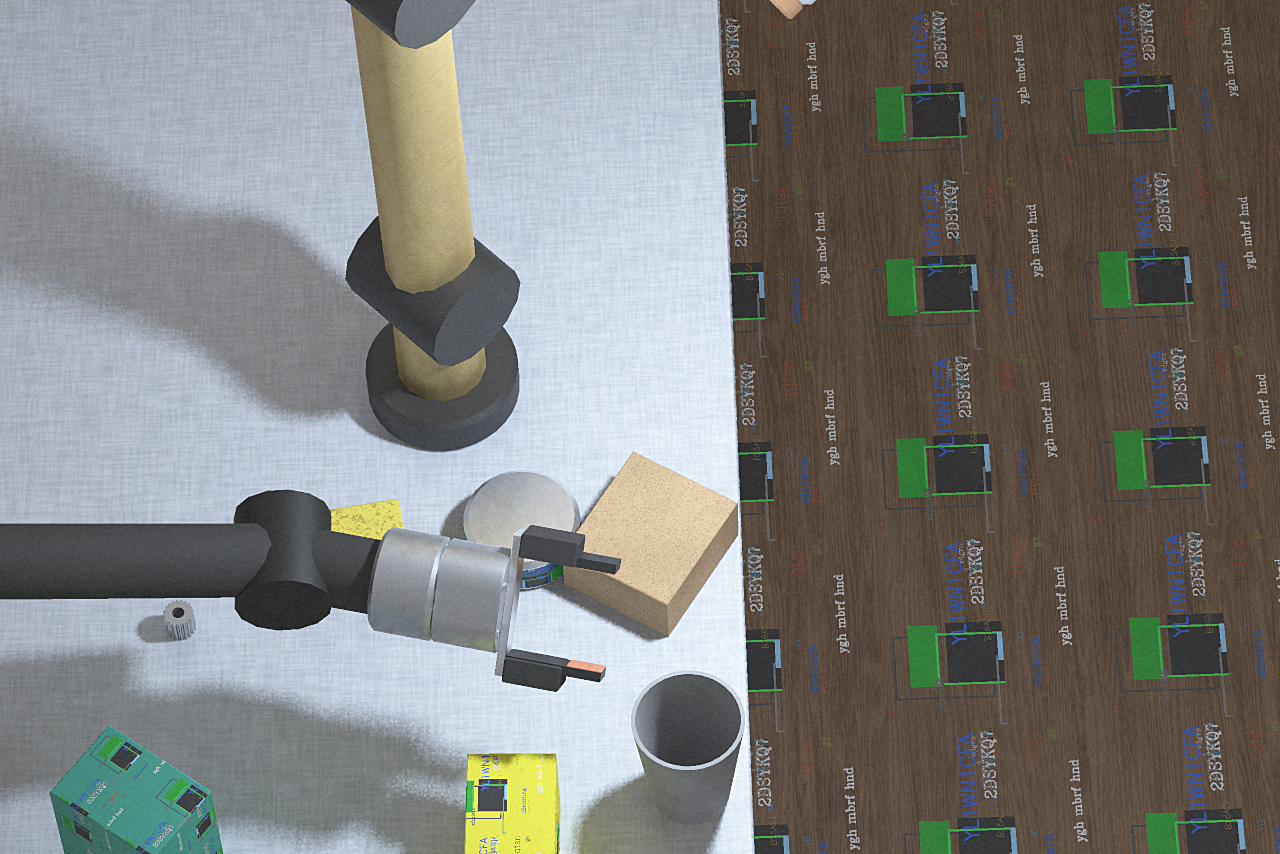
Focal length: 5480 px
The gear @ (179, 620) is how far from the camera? 3.95 metres
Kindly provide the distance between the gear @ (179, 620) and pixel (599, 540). 0.31 metres
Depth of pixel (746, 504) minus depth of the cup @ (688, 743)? 1.07 metres
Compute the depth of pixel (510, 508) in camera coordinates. 3.98 metres
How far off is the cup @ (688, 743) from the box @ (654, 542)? 0.16 metres
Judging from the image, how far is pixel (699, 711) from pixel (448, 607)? 0.21 metres
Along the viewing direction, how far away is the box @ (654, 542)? 3.95 metres
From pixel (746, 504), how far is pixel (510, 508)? 1.00 metres
